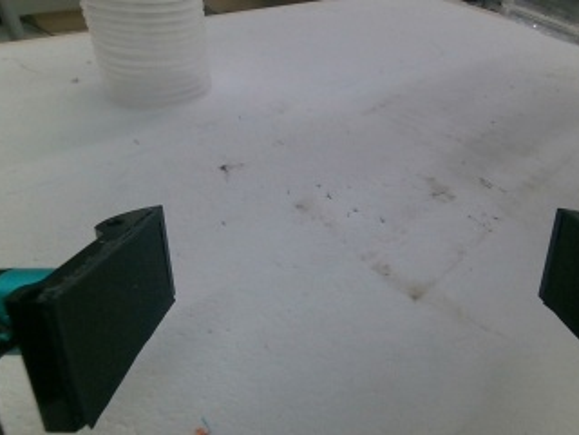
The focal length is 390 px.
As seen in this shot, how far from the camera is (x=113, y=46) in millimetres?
239

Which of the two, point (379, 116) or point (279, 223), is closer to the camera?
point (279, 223)

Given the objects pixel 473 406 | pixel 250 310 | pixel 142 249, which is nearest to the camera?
pixel 142 249

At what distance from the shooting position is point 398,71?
0.338 m

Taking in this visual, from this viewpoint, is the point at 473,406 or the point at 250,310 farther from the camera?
the point at 250,310

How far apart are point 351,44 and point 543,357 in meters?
0.333

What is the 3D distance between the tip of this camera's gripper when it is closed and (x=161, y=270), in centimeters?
5.2

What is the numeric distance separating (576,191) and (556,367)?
13.0 centimetres

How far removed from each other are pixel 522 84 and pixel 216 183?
0.971 feet

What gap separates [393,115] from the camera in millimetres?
274

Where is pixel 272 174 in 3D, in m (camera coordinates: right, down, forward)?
(-0.009, -0.023, 0.212)

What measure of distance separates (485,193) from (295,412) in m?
0.157

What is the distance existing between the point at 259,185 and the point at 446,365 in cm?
12.1

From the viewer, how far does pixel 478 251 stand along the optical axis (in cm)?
17.5

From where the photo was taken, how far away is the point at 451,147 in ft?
0.799

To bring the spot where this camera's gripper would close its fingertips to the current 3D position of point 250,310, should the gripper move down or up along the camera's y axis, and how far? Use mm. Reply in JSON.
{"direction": "down", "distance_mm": 27}

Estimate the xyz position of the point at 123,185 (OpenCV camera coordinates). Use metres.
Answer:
(-0.081, -0.016, 0.201)

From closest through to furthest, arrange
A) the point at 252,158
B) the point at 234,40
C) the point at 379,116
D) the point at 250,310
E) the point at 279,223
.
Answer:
the point at 250,310, the point at 279,223, the point at 252,158, the point at 379,116, the point at 234,40

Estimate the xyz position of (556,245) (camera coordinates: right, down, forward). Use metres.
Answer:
(0.065, 0.007, 0.090)

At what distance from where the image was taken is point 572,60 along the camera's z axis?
0.394 metres

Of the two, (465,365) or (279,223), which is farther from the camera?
(279,223)

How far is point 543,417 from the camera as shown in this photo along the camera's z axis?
11.9 cm

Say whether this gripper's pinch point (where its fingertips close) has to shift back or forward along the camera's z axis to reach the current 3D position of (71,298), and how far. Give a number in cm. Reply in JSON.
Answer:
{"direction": "back", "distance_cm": 5.1}

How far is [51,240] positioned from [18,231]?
0.016 metres

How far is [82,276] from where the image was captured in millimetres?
64

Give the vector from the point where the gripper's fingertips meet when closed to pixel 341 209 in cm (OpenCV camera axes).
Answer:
(0.7, -1.1, 8.1)

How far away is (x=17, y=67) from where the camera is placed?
0.986 feet
